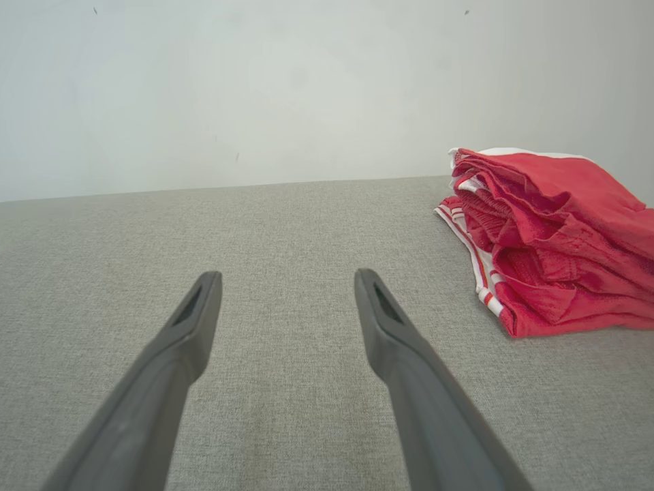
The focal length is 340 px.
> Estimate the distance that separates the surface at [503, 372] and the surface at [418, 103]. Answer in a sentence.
From the surface at [503, 372] to the surface at [418, 103] it is 50.9cm.
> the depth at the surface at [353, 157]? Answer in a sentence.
The camera depth at the surface at [353, 157] is 63.4cm.
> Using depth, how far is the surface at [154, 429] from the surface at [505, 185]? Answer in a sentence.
The real-world distance between the surface at [154, 429] and the surface at [505, 185] is approximately 26.1cm.
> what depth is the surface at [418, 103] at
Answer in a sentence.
The surface at [418, 103] sits 59.6cm from the camera.
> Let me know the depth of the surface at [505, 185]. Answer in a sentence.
From the lens, the surface at [505, 185] is about 25.0cm away.
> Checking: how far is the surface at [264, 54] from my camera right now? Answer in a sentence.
The distance between the lens and the surface at [264, 54] is 55.4cm.
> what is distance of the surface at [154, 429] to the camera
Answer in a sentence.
Along the camera's viewing axis, the surface at [154, 429] is 5.8cm out.
